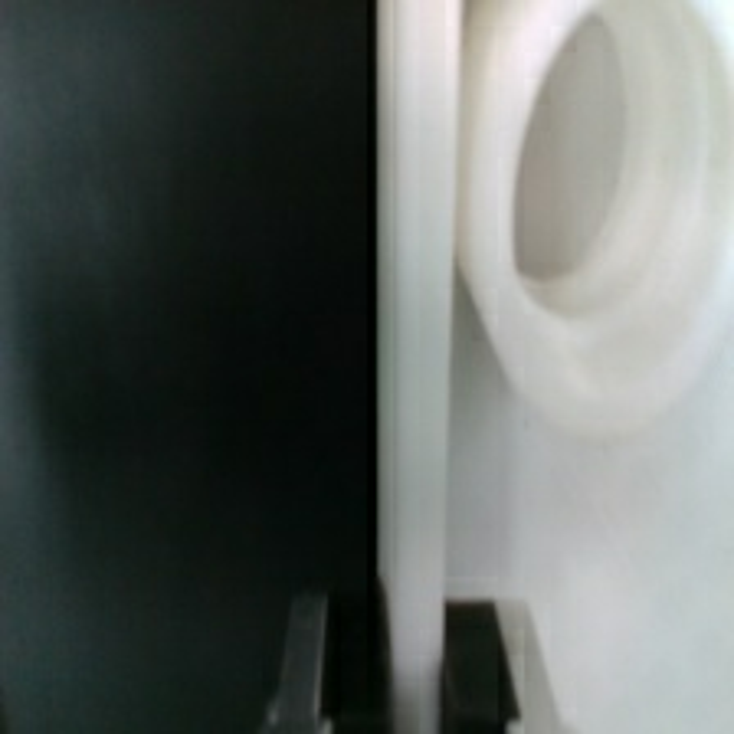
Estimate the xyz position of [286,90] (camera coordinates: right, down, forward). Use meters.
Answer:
(-0.014, -0.024, 0.083)

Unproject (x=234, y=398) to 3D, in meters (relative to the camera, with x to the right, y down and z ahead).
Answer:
(-0.025, 0.004, 0.092)

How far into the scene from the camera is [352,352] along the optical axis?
0.093 m

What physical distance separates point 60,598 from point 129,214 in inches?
1.73

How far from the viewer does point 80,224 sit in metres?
0.084

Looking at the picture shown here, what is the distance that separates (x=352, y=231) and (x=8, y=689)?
0.083 meters

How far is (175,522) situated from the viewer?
0.314ft

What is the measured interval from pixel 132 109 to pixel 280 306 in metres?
0.029

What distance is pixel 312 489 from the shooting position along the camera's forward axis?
3.82 inches

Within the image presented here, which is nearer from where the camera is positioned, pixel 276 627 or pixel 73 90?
pixel 73 90

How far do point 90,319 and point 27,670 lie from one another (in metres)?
0.043

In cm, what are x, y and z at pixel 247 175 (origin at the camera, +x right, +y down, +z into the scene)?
(-2.1, -1.7, 8.5)

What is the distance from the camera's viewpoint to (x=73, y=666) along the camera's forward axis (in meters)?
0.099

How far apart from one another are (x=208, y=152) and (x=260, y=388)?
0.95 inches

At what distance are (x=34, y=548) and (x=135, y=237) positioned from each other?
3.9 centimetres

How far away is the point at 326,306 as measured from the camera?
0.091m

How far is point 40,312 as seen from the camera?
0.283ft

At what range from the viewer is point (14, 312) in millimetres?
86

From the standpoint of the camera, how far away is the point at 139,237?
0.281 ft
